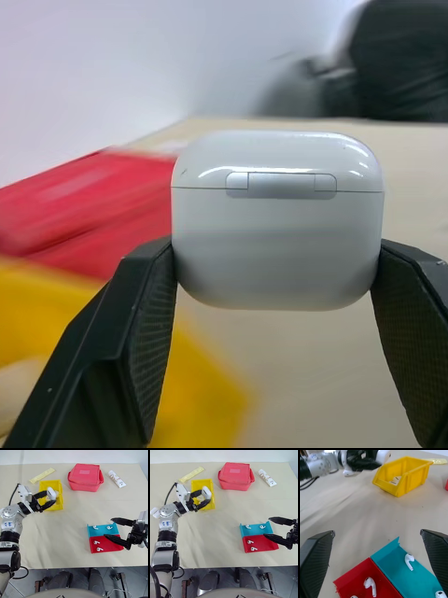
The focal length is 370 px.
- How long would a straight line from the point at <151, 389> to the white case @ <278, 220> be? Give it in centimetres. Roughly is fine. Reply in plain English.
- distance from the point at <151, 389> to the white case @ <278, 220> is roughly 4 cm
- Is the white case @ <278, 220> less than 5 cm away from where the picture was taken? Yes or no?
- no
- So how far is the point at <148, 139> from the point at <442, 287>? Give it in centimetres. Roughly is fine. Reply in plain English.
- A straight line from the point at <148, 139> to the point at <442, 287> would be 74 cm long.
- Which has more distance from the camera: the point at <442, 287> or the point at <354, 280>? Reply in plain English.
- From the camera's viewpoint, the farther of the point at <354, 280> and the point at <442, 287> is the point at <354, 280>.
